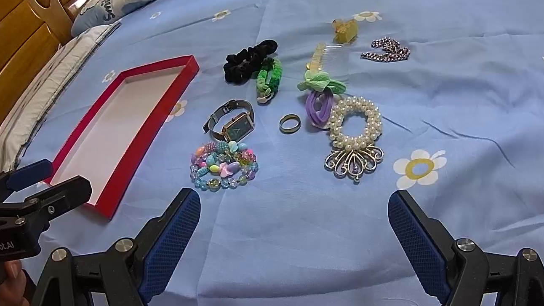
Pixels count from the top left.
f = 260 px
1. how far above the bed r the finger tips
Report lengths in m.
0.077 m
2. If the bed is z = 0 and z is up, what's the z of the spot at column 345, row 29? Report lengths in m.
0.017 m
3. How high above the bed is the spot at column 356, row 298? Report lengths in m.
0.000 m
